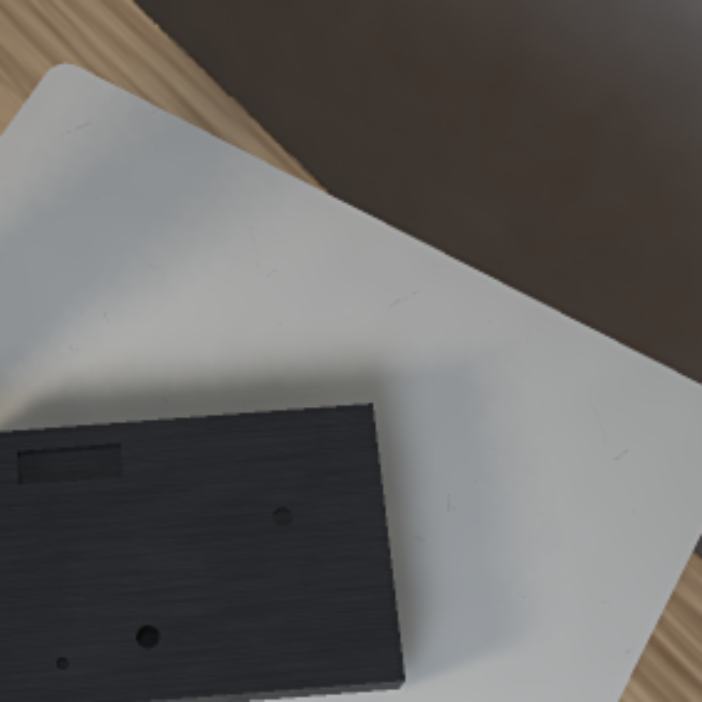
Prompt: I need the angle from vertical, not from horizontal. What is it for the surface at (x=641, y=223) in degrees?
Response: 0

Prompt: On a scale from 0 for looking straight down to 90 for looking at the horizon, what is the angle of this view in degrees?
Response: 23

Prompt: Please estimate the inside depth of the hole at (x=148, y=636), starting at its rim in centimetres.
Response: 1.7

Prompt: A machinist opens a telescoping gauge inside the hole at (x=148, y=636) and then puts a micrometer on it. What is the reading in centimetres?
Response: 1.0

